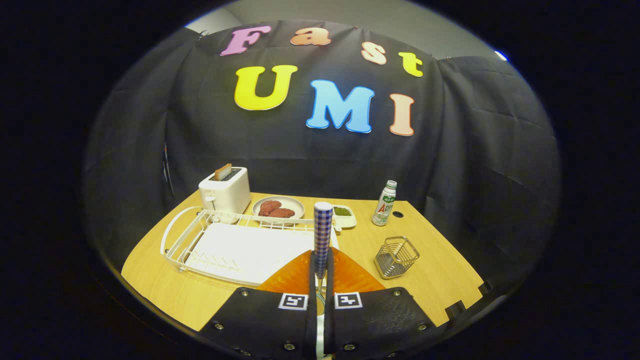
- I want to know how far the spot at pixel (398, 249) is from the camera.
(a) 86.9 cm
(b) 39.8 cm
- b
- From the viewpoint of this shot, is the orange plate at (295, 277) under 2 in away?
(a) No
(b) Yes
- a
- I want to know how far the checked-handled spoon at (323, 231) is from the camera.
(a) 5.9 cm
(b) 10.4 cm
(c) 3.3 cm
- b
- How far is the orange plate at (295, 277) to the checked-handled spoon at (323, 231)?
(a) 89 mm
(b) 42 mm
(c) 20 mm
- b
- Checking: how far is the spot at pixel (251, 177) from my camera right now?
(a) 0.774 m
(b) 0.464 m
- a
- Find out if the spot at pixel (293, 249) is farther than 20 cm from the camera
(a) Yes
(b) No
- a
